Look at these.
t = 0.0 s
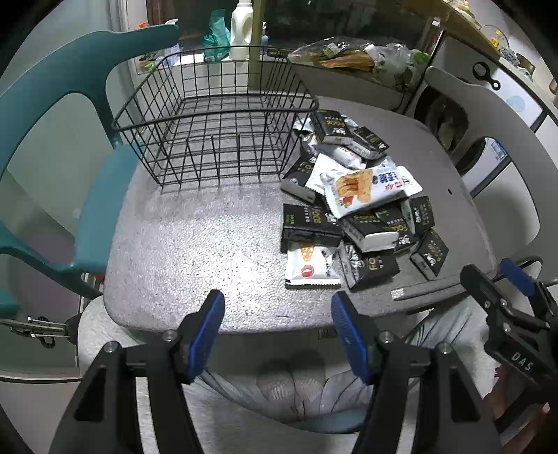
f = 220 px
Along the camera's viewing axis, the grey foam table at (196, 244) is 0.22 m out.
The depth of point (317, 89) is 0.77 m.
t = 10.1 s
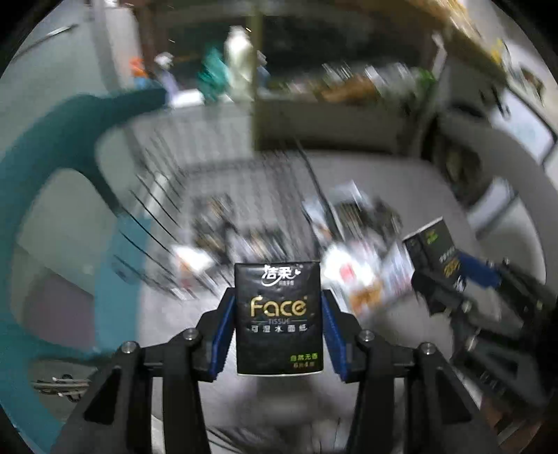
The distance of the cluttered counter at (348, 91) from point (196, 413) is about 1.02 m.
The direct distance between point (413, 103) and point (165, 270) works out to 1.10 m.
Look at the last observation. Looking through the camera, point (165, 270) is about 0.29 m away.
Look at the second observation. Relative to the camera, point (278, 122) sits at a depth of 0.80 m.
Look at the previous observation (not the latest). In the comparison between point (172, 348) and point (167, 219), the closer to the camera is point (172, 348).
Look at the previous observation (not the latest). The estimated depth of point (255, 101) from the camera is 0.36 m.
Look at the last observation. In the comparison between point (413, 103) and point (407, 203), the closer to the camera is point (407, 203).
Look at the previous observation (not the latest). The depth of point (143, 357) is 0.06 m.
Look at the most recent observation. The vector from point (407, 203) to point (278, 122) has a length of 0.64 m.
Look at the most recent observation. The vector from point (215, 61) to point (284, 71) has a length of 0.31 m.
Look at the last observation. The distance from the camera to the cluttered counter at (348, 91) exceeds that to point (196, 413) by 0.68 m.
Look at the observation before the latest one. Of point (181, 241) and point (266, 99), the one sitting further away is point (266, 99).
